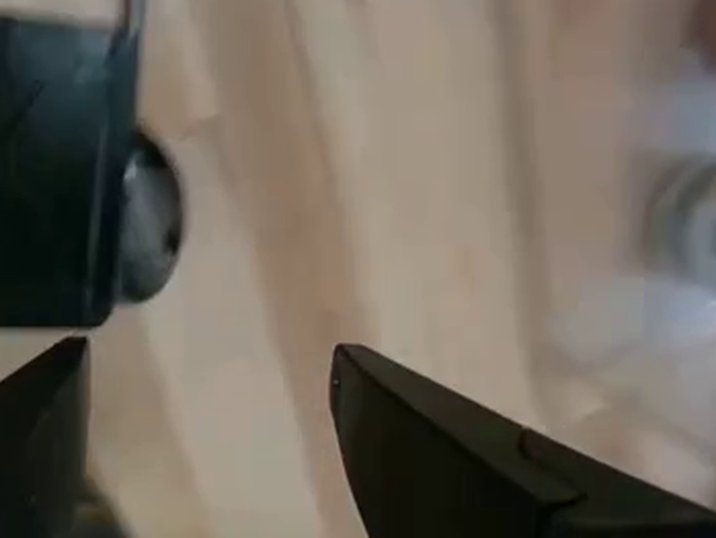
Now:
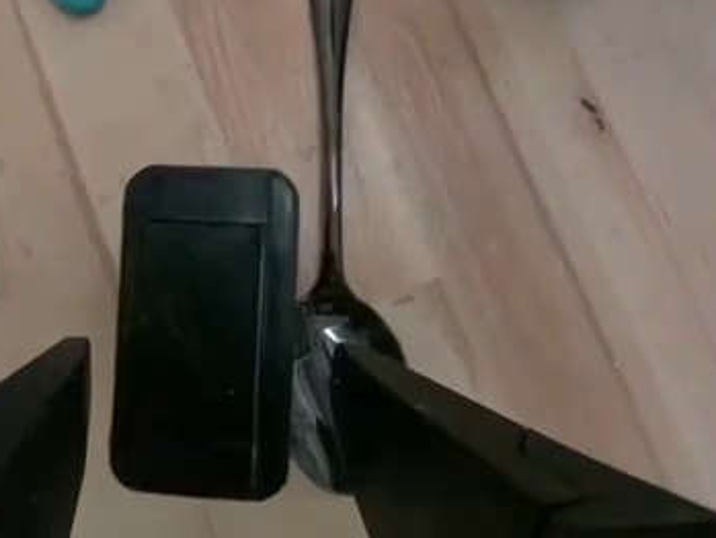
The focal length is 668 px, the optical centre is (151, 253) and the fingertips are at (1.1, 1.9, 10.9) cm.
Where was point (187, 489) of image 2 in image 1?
[27, 322]
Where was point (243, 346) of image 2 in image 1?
[81, 205]
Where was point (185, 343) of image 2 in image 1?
[29, 203]
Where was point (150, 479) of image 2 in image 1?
out of view
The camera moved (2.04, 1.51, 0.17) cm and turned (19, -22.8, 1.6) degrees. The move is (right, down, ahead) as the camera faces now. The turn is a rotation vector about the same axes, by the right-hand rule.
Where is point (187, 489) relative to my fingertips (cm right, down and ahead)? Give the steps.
Match in image 1: (27, 322)
Lens distortion: small
Without the rotation = (27, 322) rotated by (-19, 22.8, -1.6) degrees = (306, 567)
Parallax in x = 306 − 187 = 119 px
Pixels from centre = 306 − 151 = 155 px
Depth = (focal length × move right − pixels from centre × move ahead) ÷ parallax = (668 × 2.04 − 155 × 0.17) ÷ 119 = (1362.72 − 26.35) ÷ 119 = 1336.37 ÷ 119 = 11.2 cm
Right of the camera = (x − centre x) × depth ÷ focal length = (187 − 151) × 11.2 ÷ 668 = 0.6 cm
Down from the camera = (y − centre y) × depth ÷ focal length = (489 − 253) × 11.2 ÷ 668 = 4.0 cm
From the fingertips = (right, down, depth) − fingertips = (0.6, 4.0, 11.2) − (1.1, 1.9, 10.9) = (-0.5, 2.1, 0.3) cm
Between the fingers? no
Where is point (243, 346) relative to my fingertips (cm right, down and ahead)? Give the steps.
Match in image 1: (81, 205)
Lens distortion: small
Without the rotation = (81, 205) rotated by (-19, 22.8, -1.6) degrees = (360, 435)
Parallax in x = 360 − 243 = 117 px
Pixels from centre = 360 − 151 = 209 px
Depth = (focal length × move right − pixels from centre × move ahead) ÷ parallax = (668 × 2.04 − 209 × 0.17) ÷ 117 = (1362.72 − 35.53) ÷ 117 = 1327.19 ÷ 117 = 11.3 cm
Right of the camera = (x − centre x) × depth ÷ focal length = (243 − 151) × 11.3 ÷ 668 = 1.6 cm
Down from the camera = (y − centre y) × depth ÷ focal length = (346 − 253) × 11.3 ÷ 668 = 1.6 cm
From the fingertips = (right, down, depth) − fingertips = (1.6, 1.6, 11.3) − (1.1, 1.9, 10.9) = (0.5, -0.3, 0.4) cm
Between the fingers? yes
